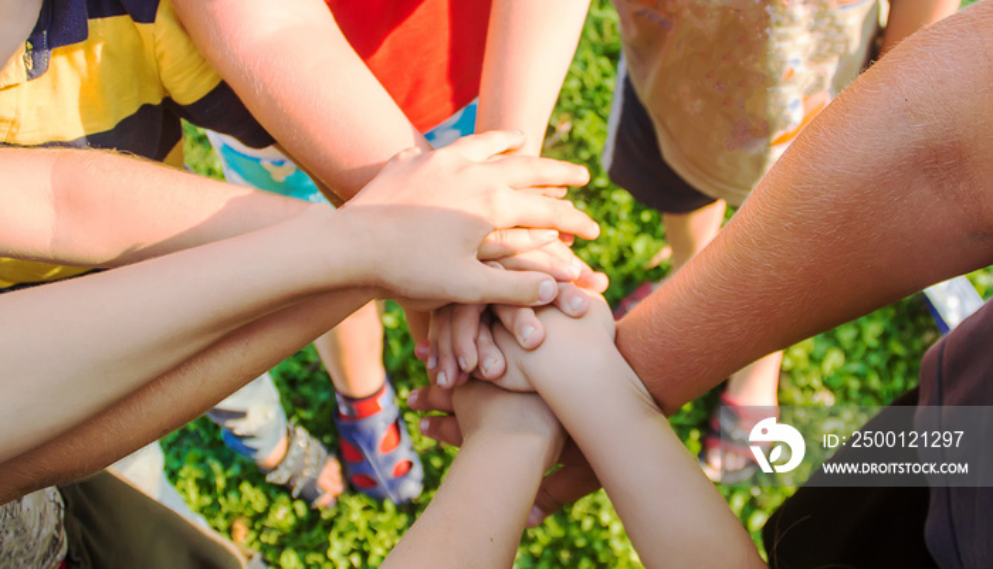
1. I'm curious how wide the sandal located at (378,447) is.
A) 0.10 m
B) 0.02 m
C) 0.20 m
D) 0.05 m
A
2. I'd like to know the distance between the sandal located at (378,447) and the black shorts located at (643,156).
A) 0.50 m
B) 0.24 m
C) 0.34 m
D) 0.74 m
A
